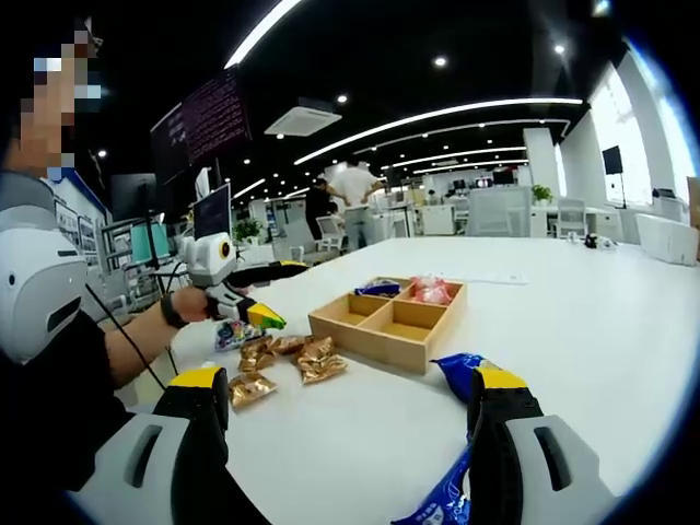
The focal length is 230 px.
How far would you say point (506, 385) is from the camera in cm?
7.3

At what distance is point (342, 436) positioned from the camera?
0.592 ft

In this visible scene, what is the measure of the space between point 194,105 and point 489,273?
3.991ft

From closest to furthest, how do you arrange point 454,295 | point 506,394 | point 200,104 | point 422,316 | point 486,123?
point 506,394 → point 422,316 → point 454,295 → point 200,104 → point 486,123

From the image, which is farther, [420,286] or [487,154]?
[487,154]

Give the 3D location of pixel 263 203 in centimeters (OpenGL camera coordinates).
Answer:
(-208.4, 153.2, -523.0)

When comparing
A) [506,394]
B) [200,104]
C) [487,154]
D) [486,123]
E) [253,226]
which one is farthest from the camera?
[487,154]

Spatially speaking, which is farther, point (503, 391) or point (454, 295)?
point (454, 295)

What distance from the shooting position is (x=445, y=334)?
0.299 meters

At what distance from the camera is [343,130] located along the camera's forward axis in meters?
4.272

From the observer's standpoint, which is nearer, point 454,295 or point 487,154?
point 454,295

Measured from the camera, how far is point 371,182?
3169 mm

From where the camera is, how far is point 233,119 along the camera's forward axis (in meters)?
0.625

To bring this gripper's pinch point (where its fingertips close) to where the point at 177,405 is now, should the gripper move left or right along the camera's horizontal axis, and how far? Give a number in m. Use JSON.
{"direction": "left", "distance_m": 0.079}

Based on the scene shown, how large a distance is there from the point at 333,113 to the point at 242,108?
9.617 feet

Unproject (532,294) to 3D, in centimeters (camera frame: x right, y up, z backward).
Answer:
(38.0, -5.8, -36.3)

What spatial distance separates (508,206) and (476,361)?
129.0cm

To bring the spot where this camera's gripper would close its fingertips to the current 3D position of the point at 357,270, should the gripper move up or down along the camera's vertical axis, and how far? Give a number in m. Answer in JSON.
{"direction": "up", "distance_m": 0.042}

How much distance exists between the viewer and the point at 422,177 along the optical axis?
5.292 metres

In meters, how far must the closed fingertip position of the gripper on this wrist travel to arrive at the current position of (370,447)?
0.117

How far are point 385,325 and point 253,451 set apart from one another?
0.274 m

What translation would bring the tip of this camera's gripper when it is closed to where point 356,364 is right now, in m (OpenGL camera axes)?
(-0.001, -0.080, -0.170)

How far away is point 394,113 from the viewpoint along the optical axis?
364.6cm

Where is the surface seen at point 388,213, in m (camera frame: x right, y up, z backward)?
(0.671, 0.876, -3.721)

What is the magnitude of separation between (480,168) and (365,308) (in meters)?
6.482

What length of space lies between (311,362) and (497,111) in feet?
18.162

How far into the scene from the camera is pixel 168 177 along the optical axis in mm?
748
